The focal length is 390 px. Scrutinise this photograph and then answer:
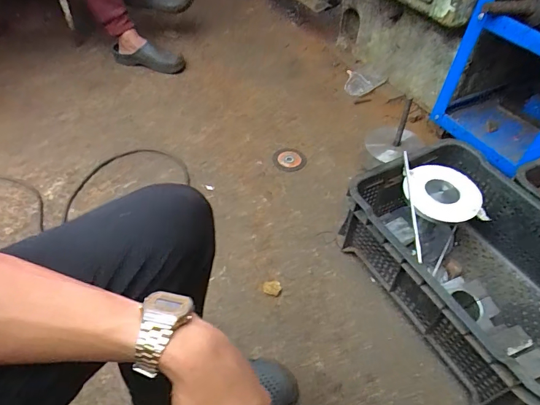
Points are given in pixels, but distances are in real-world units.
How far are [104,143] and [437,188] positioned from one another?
927 mm

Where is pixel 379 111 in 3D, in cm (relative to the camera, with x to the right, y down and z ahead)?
(38.0, -31.4, 135.9)

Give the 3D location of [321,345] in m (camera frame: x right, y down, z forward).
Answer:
(0.104, 0.291, 0.797)

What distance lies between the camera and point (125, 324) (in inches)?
10.87

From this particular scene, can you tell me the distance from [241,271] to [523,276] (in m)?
0.657

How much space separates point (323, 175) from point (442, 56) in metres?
0.569

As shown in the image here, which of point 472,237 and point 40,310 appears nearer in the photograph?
point 40,310

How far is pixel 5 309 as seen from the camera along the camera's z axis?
0.882ft

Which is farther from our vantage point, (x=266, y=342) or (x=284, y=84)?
(x=284, y=84)

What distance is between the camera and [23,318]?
0.882 ft

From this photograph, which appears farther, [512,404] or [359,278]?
[359,278]

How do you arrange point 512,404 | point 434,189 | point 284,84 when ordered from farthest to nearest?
1. point 284,84
2. point 434,189
3. point 512,404

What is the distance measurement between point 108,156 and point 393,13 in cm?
105.4

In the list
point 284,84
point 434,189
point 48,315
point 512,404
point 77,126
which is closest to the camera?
point 48,315

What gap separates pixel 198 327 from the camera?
287 millimetres

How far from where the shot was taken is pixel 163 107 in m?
1.333

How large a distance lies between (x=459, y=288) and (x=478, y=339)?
6.67 inches

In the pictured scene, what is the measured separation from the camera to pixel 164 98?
1363mm

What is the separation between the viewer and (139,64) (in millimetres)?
1392

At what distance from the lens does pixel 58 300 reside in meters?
0.281

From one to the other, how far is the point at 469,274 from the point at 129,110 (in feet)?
3.722

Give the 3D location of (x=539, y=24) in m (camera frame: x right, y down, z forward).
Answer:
(0.684, -0.452, 0.997)

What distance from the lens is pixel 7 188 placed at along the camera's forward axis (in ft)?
3.350
